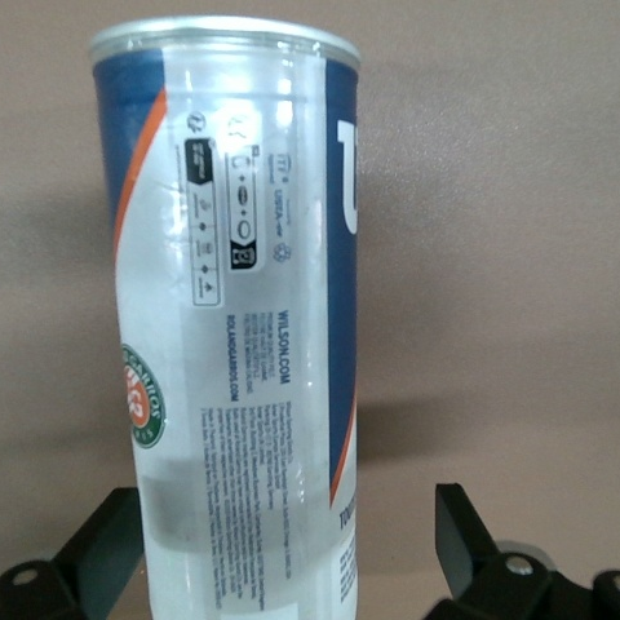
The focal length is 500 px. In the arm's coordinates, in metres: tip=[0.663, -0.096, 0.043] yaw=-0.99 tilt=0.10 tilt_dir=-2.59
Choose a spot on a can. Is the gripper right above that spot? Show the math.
Can: at (229, 113)
Where the gripper would land: (288, 493)
Error right in the image ≈ -0.010 m
Error up in the image ≈ 0.114 m
Image right, in the arm's axes = (cos(yaw), sin(yaw)) = (cos(-0.99), sin(-0.99)) = (0.549, -0.836)
Image up, in the arm's axes = (-sin(yaw), cos(yaw)) = (0.836, 0.549)
Move = error right · image right + error up · image up = -0.010 · (0.549, -0.836) + 0.114 · (0.836, 0.549) = (0.090, 0.071) m
New position = tip + move = (0.663, -0.096) + (0.090, 0.071) = (0.753, -0.025) m
Length of the move = √(0.090² + 0.071²) = 0.115 m
Lined up (within 0.02 m)? 0.115 ≥ 0.02, so no
